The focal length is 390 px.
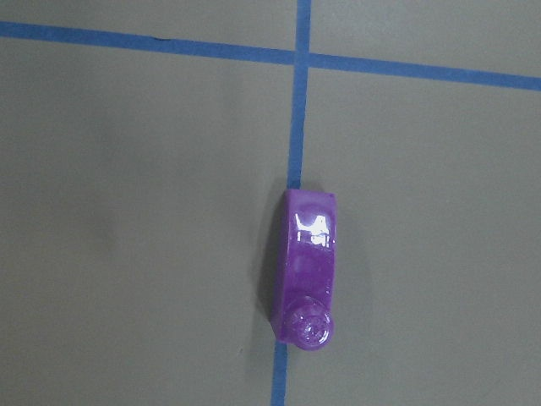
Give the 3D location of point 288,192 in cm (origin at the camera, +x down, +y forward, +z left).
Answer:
(-0.8, 25.6, -1.2)

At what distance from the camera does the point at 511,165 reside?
0.966 ft

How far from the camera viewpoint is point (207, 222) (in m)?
0.27

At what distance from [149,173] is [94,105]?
0.06m

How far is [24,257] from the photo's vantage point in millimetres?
253

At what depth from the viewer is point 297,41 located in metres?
0.27

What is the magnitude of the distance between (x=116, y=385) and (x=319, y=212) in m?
0.18

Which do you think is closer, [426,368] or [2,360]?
[2,360]

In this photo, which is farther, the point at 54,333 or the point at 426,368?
the point at 426,368

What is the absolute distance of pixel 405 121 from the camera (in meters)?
0.28

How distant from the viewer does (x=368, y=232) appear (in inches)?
11.09

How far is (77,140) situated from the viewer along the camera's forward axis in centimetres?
25.7

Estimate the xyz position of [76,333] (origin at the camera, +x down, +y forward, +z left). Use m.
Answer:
(0.084, 0.258, 0.128)

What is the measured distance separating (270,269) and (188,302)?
60 millimetres

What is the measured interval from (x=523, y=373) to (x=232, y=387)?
8.70 inches

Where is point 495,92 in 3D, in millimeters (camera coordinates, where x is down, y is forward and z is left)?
(-84, 292, -168)

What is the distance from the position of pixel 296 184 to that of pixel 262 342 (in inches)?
4.43

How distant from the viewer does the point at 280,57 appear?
0.894 ft

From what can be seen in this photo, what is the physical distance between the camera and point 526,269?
29.7 centimetres

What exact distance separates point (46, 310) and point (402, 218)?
0.25m
